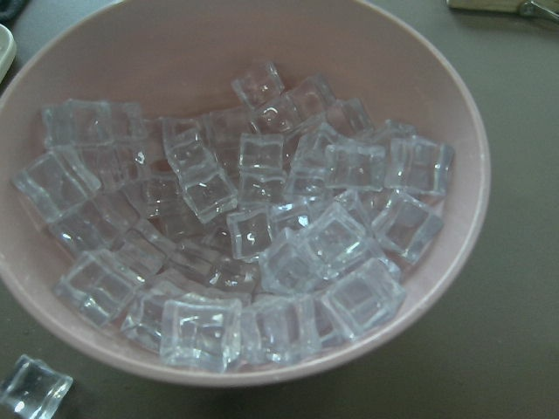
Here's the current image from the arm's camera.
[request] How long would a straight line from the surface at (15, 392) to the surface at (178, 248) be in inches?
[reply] 4.0 inches
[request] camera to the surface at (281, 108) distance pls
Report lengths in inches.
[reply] 9.3 inches
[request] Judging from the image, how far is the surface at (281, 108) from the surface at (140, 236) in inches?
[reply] 4.2 inches
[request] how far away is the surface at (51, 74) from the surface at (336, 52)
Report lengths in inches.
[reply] 5.7 inches
